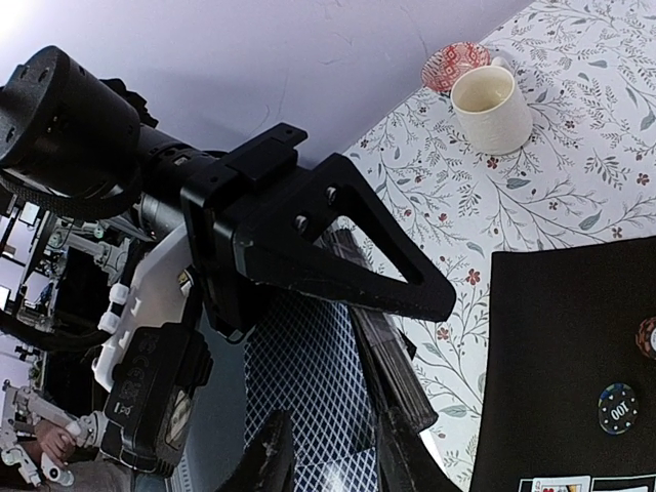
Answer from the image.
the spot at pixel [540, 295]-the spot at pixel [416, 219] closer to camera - the spot at pixel [540, 295]
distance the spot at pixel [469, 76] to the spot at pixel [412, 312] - 16 inches
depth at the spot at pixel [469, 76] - 16 inches
